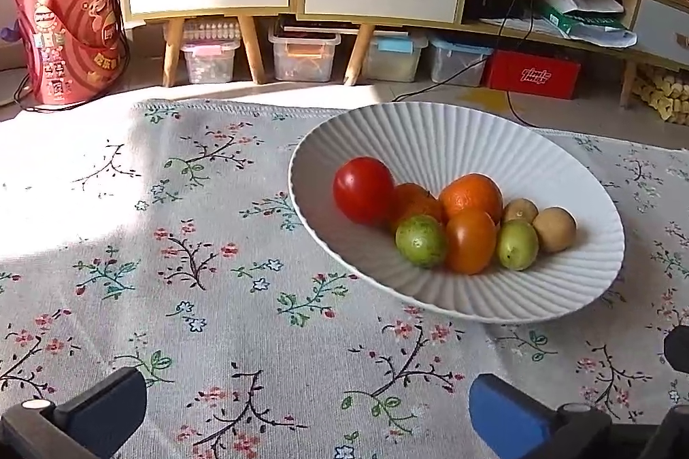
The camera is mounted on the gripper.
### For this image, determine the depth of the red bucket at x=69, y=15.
96 cm.

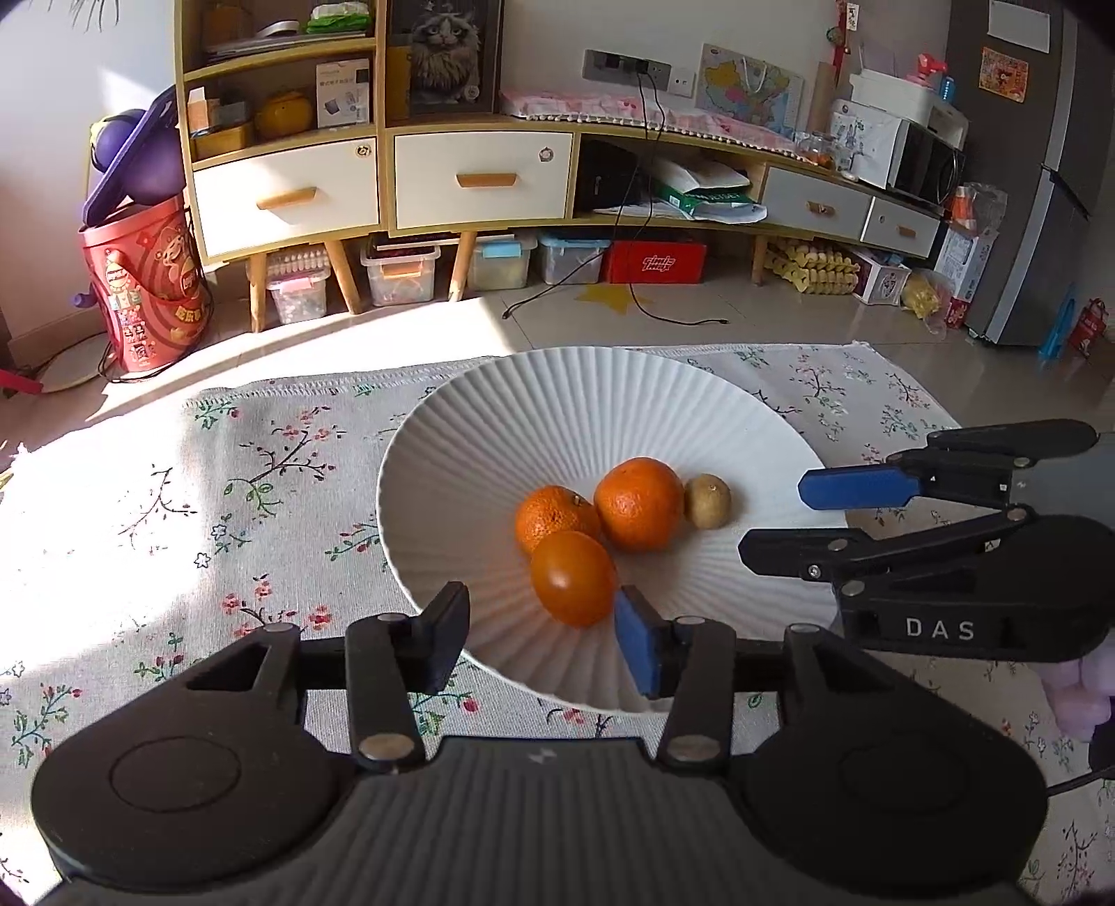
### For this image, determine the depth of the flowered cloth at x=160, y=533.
21 cm.

